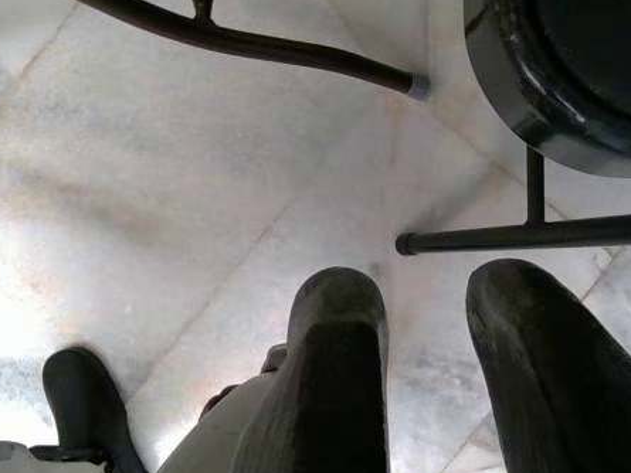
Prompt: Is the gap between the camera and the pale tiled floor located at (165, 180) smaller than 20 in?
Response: nope

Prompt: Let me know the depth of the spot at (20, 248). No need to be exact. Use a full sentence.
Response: Measured from the camera, the spot at (20, 248) is 26 in away.

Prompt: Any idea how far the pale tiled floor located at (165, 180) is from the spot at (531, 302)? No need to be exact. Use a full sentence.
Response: The pale tiled floor located at (165, 180) and the spot at (531, 302) sit about 24 in from each other.

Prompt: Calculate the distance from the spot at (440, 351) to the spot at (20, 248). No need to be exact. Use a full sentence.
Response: A string stretched from the spot at (440, 351) to the spot at (20, 248) would measure 19 in.

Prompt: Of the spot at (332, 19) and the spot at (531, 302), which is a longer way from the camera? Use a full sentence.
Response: Between the spot at (332, 19) and the spot at (531, 302), the more distant from the lens is the spot at (332, 19).

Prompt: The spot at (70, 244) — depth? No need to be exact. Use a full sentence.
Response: The spot at (70, 244) has a depth from the camera of 26 in.

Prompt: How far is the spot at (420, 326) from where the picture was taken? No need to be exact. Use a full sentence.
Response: The spot at (420, 326) has a depth from the camera of 25 in.

